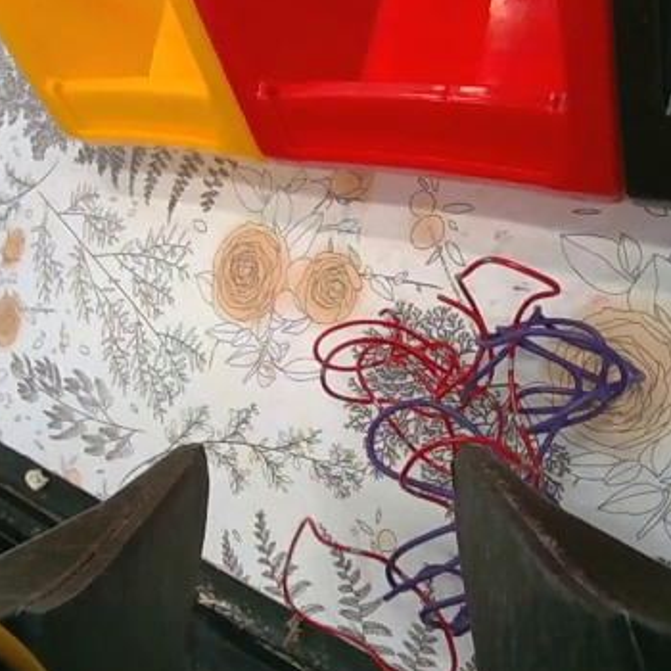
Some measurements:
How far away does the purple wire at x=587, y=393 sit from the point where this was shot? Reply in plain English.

That's 212 millimetres.

